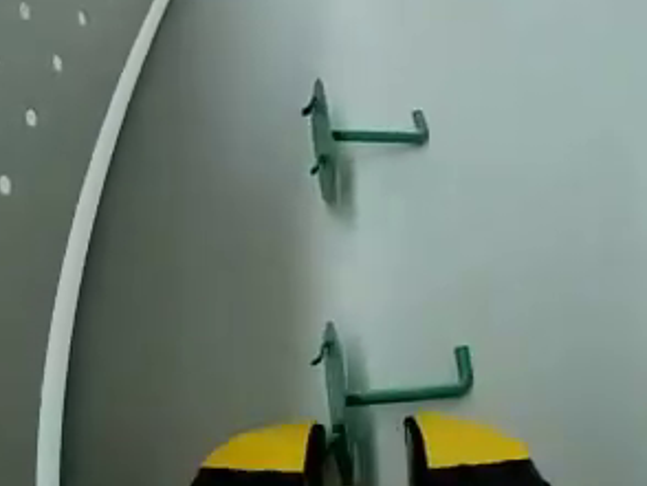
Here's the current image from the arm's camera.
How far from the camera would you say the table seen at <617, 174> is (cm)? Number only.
15.0

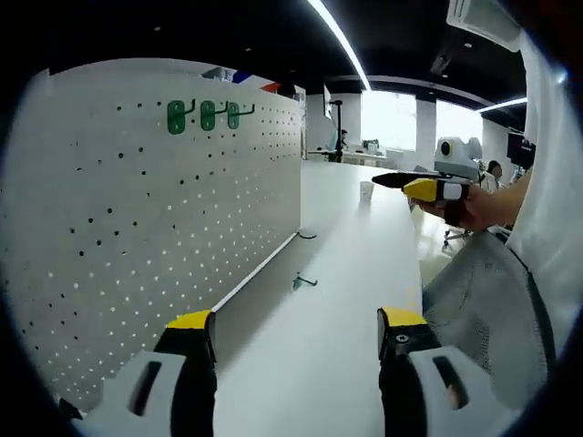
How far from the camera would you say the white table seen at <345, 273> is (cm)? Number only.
40.1

